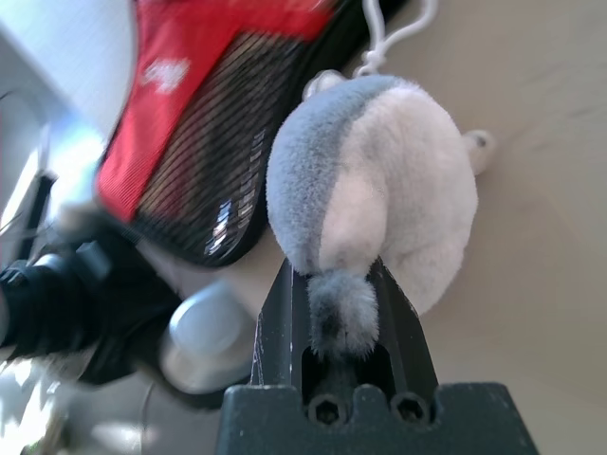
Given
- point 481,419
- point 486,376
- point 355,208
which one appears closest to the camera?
point 481,419

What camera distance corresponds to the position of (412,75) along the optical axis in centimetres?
14.7

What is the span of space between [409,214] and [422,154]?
17 mm

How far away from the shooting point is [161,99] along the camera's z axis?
0.183 meters

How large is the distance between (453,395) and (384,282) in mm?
37

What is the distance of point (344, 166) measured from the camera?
95 mm

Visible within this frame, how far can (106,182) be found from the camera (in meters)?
0.195

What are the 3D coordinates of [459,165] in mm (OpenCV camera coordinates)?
(46, -18, 107)

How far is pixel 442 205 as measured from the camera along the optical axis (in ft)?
0.354

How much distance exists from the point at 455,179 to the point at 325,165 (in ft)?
0.131

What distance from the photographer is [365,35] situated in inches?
6.12

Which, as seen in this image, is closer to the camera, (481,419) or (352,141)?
(481,419)

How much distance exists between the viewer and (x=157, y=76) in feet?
0.614

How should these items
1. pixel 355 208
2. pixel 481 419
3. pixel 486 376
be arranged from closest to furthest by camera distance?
pixel 481 419, pixel 355 208, pixel 486 376

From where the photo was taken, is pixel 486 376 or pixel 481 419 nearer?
pixel 481 419

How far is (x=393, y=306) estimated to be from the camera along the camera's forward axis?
87 mm

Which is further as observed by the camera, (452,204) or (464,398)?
(452,204)

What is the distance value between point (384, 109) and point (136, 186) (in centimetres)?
13.4

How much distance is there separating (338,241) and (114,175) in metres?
0.148

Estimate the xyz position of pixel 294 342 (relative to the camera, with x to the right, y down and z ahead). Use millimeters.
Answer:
(-1, 24, 79)

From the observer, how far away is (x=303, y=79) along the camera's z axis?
15.1 centimetres

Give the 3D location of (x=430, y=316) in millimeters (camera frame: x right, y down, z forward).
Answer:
(49, 33, 138)
